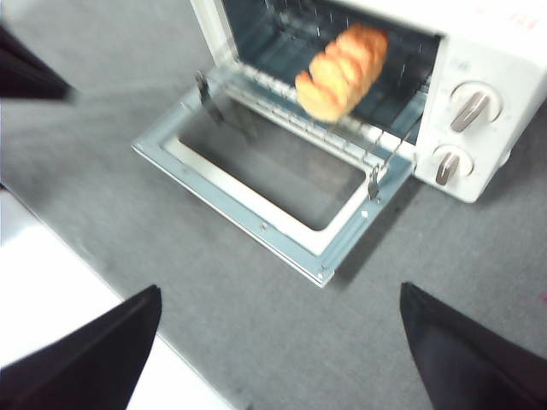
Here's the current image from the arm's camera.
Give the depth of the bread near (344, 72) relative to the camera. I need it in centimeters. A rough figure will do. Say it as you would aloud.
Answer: Thirty-seven centimetres
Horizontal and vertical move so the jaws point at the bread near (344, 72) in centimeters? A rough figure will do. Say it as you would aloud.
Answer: Right by six centimetres / up by six centimetres
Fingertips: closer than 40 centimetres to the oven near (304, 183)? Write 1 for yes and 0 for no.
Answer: 1
